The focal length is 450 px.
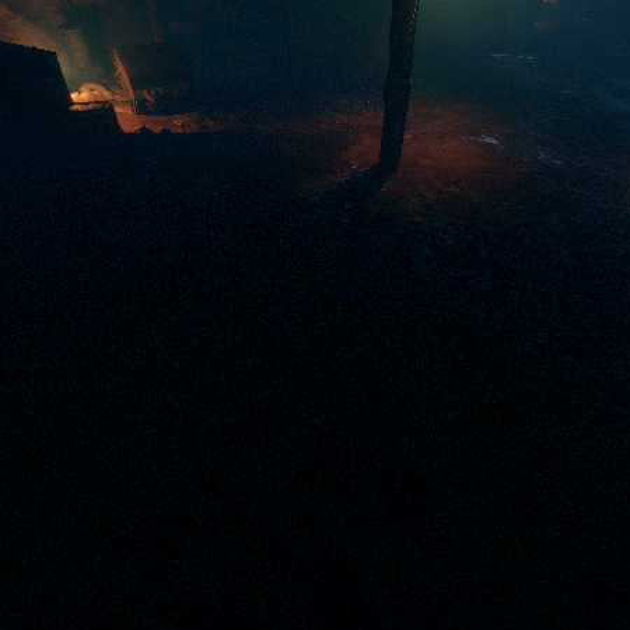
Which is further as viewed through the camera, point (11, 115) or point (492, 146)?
point (492, 146)

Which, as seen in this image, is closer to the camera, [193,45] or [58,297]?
[58,297]

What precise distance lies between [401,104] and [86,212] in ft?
18.9

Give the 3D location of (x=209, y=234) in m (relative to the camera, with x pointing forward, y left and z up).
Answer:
(7.31, 1.63, 1.30)

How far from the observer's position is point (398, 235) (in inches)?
278

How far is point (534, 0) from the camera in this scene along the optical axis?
17491 millimetres

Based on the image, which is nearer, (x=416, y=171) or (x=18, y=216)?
(x=18, y=216)

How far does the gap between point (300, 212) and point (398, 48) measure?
10.6 ft

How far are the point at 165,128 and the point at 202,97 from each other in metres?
1.92

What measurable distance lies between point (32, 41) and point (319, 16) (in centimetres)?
724

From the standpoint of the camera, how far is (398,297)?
608cm

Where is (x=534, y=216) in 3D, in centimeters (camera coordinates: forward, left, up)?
(763, -393, 178)

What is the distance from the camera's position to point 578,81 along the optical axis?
13.3 m

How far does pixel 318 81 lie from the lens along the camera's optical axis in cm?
1272

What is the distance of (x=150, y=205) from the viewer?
7878 mm

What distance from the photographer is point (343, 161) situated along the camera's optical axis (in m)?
9.19

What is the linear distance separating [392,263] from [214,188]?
3.70 metres

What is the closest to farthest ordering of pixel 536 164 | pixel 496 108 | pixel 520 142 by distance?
1. pixel 536 164
2. pixel 520 142
3. pixel 496 108

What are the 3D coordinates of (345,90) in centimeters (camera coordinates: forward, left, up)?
(1226, -89, 621)

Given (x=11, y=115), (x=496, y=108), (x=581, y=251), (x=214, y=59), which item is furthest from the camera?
(x=214, y=59)

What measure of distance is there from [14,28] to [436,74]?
11040mm

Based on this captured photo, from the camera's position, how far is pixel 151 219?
24.3ft

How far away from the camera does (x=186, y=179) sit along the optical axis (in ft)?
27.4
